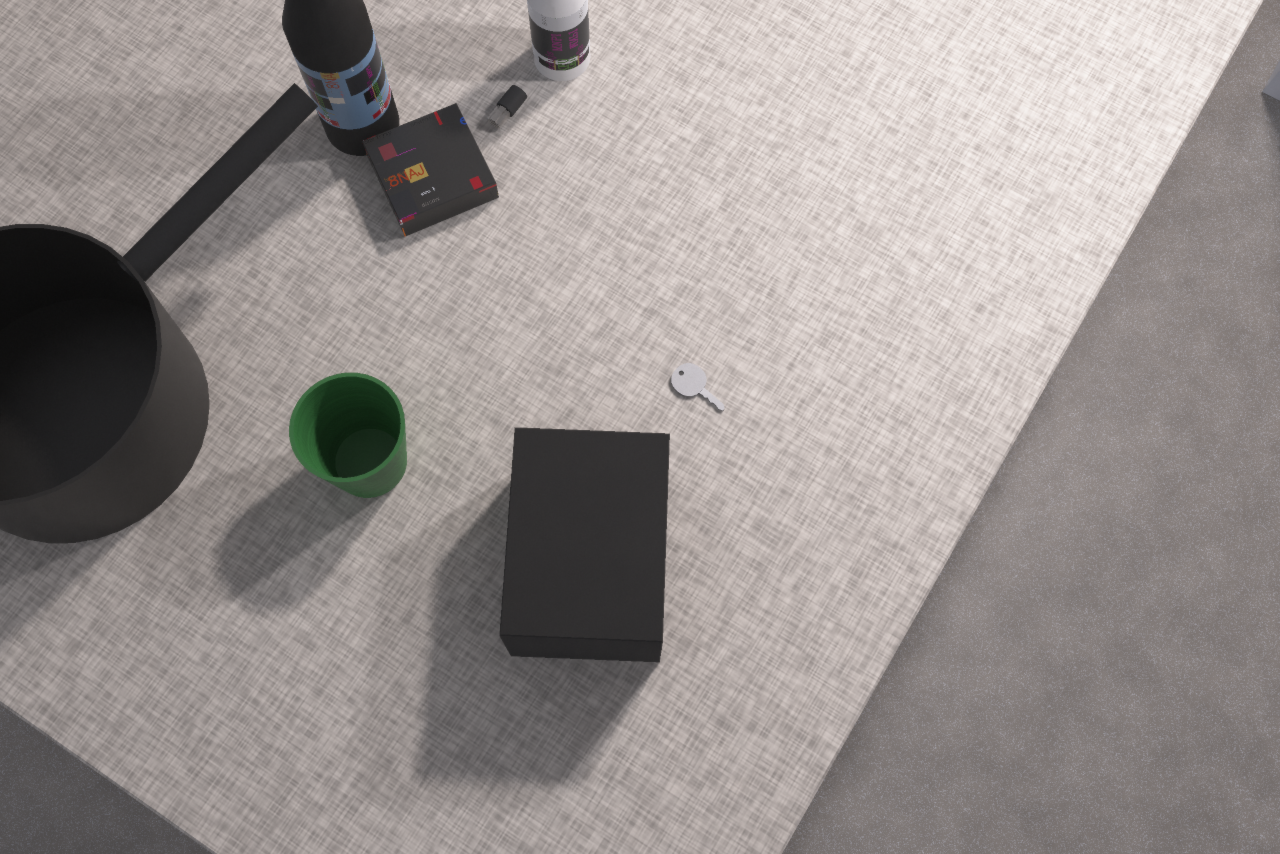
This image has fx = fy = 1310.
From the lens, point (65,757) is about 1631 mm away.
From the lens, point (658,833) is about 884 mm away.
From the lens, the box @ (431,169) is about 1013 mm away.
The camera is separated from the plug @ (507,106) by 1046 mm.
From the viewpoint of this photo, point (6,481) is 954 mm away.
The camera sees point (539,379) at a depth of 987 mm.
